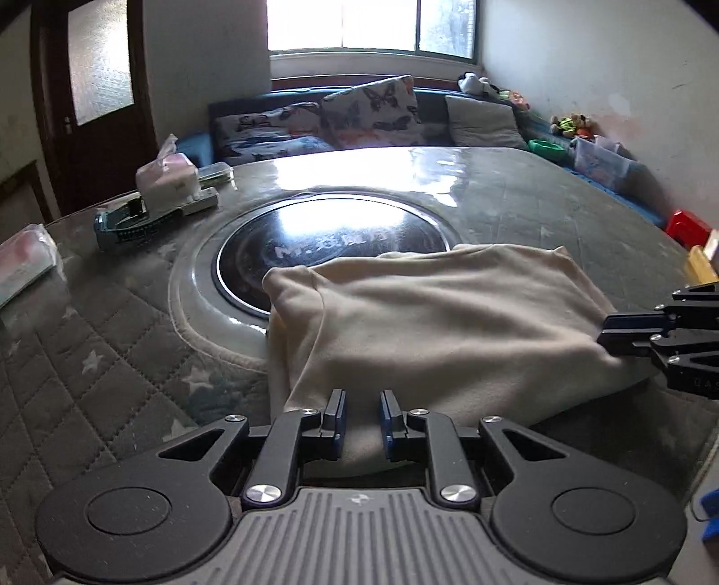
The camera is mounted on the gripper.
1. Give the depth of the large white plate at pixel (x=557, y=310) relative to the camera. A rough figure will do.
I don't see the large white plate anywhere in the frame.
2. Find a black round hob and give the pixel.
(x=323, y=242)
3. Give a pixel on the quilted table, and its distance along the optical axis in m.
(x=112, y=359), 0.21 m
